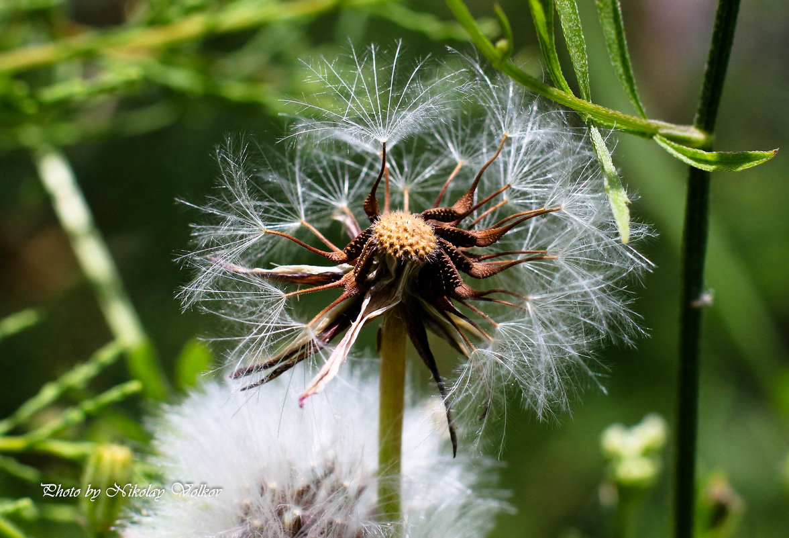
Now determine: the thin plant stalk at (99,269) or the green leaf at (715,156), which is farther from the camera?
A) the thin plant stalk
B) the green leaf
A)
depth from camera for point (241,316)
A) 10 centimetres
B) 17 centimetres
A)
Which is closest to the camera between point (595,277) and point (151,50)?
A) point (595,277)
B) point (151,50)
A)
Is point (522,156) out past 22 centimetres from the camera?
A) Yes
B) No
B)
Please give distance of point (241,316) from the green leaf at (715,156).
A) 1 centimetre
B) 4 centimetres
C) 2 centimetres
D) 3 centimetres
B)
